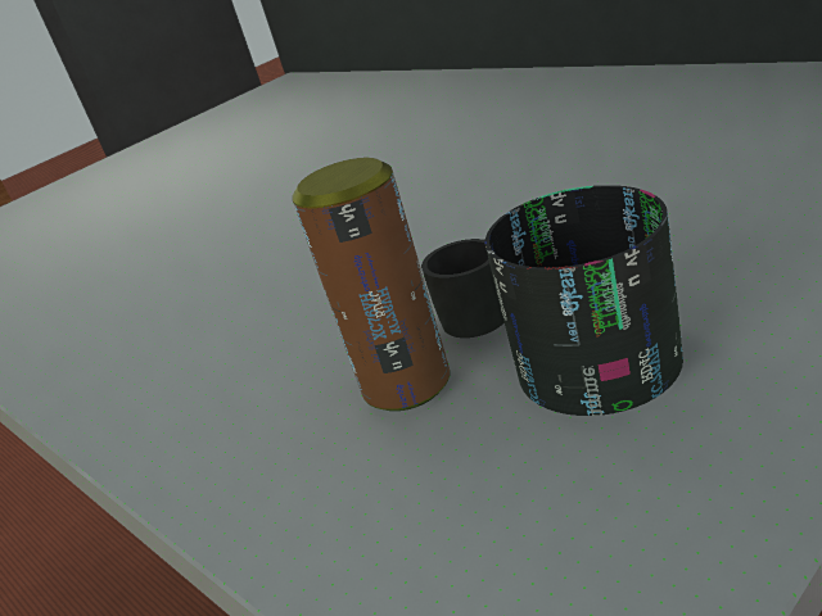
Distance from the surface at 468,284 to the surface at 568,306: 0.111 meters
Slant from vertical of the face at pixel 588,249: 0 degrees
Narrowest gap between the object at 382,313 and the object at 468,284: 0.023 meters
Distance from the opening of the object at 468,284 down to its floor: 0.042 meters
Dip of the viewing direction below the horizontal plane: 28 degrees
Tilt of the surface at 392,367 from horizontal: 90 degrees
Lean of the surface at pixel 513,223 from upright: 0 degrees
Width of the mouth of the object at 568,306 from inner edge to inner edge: 0.085 meters
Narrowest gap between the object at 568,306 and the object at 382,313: 0.038 meters
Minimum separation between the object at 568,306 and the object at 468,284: 0.031 meters
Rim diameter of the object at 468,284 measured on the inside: 0.041 meters
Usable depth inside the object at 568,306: 0.081 meters
